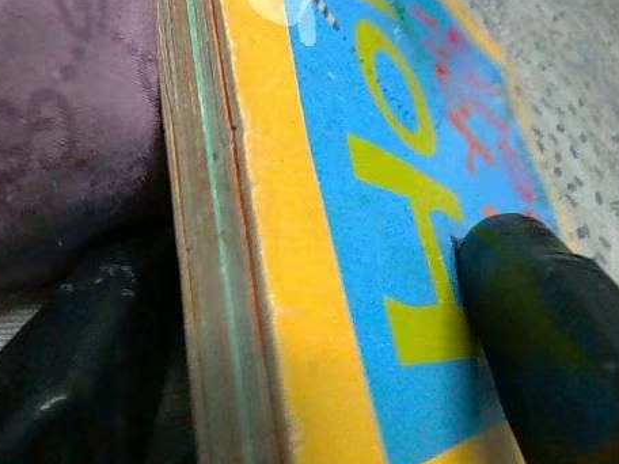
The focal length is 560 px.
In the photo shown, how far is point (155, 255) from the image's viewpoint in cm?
8.2

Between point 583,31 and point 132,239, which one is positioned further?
point 583,31

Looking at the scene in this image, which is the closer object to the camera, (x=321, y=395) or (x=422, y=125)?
(x=321, y=395)

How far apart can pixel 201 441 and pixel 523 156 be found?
170 millimetres

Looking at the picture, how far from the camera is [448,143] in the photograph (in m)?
0.135

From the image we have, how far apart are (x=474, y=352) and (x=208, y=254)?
0.054 m

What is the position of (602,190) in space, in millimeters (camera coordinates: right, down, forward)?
(143, -20, 274)

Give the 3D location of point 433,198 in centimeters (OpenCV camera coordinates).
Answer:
(2.5, -0.7, 11.0)

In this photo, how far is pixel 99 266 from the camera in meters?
0.076

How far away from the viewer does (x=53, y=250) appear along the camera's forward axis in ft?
0.241

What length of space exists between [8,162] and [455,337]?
0.071m

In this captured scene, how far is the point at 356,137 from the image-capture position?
0.092 m

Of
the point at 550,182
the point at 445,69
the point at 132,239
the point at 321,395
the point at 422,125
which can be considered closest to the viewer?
the point at 321,395

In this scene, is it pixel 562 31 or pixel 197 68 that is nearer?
pixel 197 68

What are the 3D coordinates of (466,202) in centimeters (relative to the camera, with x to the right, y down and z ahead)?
(3.5, -0.7, 12.6)

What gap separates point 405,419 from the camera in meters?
0.074

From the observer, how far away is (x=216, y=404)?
63 mm

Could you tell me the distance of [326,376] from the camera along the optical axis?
64 millimetres

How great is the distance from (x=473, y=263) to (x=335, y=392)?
0.044 meters

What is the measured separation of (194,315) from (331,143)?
1.36 inches

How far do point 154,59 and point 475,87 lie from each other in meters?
0.130

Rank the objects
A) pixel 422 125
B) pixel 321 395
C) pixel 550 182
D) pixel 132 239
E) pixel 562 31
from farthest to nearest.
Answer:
pixel 562 31 → pixel 550 182 → pixel 422 125 → pixel 132 239 → pixel 321 395

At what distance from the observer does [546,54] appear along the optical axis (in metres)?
0.331
